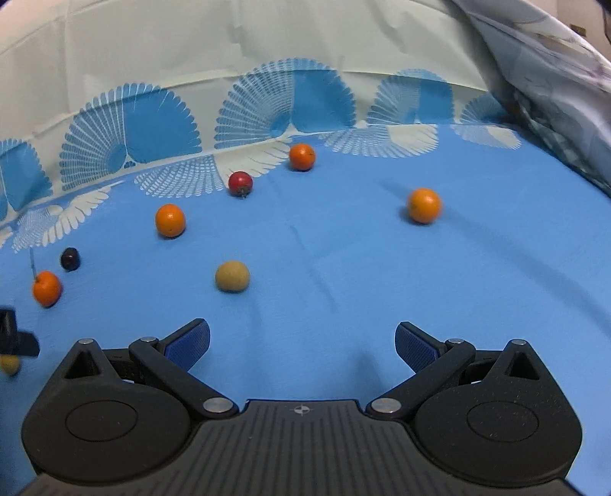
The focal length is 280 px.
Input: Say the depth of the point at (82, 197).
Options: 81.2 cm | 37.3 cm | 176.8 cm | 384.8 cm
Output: 37.3 cm
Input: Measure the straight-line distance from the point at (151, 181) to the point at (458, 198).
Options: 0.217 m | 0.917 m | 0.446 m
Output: 0.446 m
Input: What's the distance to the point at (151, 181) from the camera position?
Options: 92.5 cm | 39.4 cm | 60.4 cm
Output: 39.4 cm
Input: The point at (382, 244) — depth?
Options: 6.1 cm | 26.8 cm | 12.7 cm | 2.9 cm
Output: 26.8 cm
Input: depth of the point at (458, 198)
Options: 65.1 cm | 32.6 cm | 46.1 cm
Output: 32.6 cm
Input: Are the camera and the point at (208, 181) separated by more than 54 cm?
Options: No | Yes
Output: No
